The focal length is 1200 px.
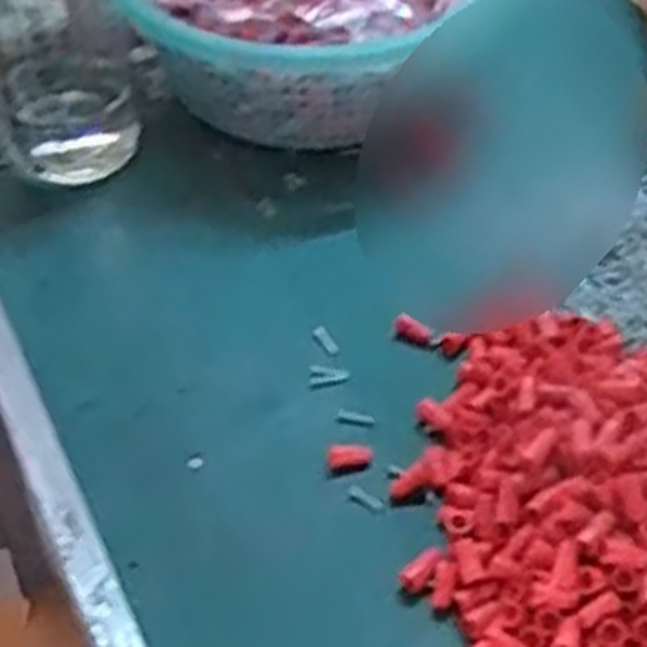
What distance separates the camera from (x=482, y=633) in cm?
56.0

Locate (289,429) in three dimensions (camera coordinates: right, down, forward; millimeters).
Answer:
(-19, 59, 666)

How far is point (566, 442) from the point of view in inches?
23.66

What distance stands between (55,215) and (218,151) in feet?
0.40

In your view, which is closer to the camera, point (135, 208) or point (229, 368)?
point (229, 368)

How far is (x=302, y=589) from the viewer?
23.76 inches

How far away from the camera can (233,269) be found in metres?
0.76

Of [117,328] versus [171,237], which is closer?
[117,328]

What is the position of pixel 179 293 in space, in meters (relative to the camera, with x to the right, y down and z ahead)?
(-0.089, -0.018, 0.743)

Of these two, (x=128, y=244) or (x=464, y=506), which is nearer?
(x=464, y=506)

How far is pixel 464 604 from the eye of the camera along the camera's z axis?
1.880 feet

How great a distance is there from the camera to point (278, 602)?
1.973 ft

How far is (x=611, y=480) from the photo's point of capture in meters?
0.58

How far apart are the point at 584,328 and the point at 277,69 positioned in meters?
0.27

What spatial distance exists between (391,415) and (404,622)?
5.19 inches

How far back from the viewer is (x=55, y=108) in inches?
32.22

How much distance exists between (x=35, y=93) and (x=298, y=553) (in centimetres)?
38.7

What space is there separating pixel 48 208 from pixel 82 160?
0.04 metres

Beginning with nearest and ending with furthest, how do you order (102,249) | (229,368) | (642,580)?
(642,580)
(229,368)
(102,249)

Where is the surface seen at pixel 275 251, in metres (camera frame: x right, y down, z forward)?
(-0.031, -0.046, 0.775)

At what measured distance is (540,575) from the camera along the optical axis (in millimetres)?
561

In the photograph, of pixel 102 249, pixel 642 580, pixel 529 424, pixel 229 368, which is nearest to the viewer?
pixel 642 580

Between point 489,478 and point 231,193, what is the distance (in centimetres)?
30.4
